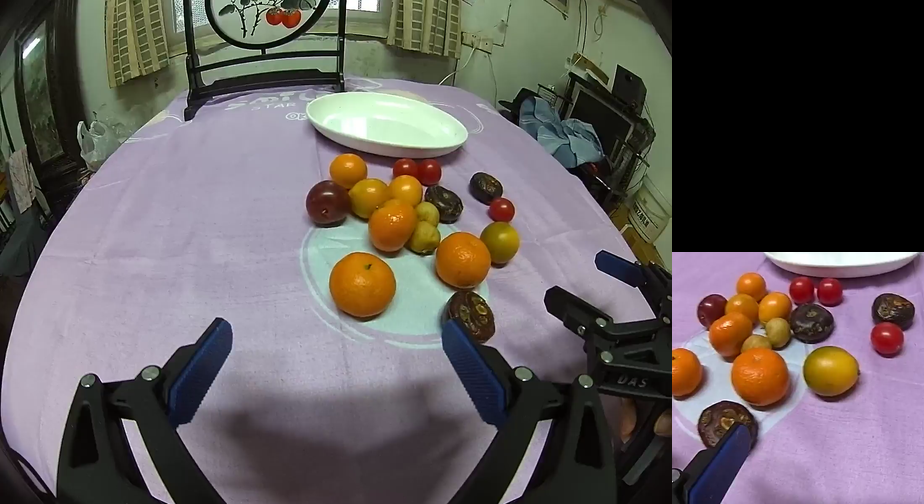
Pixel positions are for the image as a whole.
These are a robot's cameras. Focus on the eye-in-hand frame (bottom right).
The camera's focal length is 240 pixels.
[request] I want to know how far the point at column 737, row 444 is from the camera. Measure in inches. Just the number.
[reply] 4.0
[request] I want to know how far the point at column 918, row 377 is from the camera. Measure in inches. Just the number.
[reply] 7.1
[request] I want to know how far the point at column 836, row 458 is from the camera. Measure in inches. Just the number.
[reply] 6.1
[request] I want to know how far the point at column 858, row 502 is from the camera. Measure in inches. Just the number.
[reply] 5.2
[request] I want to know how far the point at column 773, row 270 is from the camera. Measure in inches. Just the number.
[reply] 13.3
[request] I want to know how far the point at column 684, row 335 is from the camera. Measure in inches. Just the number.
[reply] 10.8
